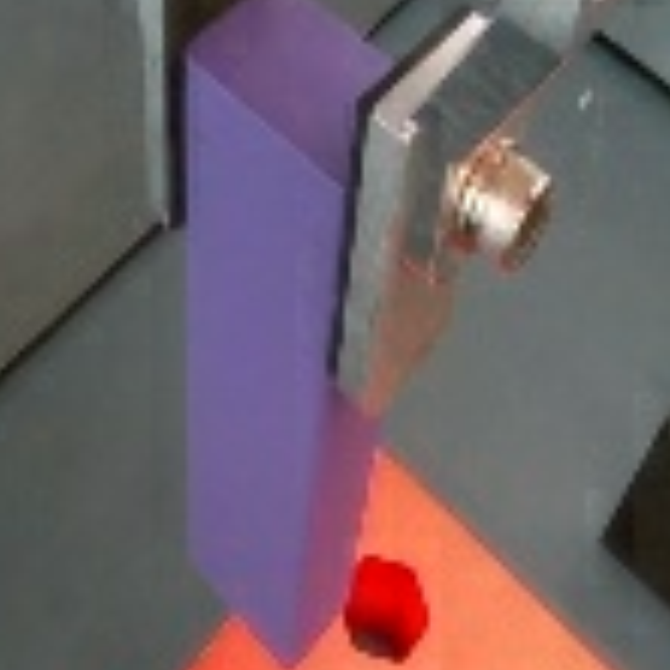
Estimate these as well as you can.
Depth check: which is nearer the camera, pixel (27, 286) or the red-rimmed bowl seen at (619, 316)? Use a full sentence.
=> I'd need a view that shows the red-rimmed bowl, and this one doesn't.
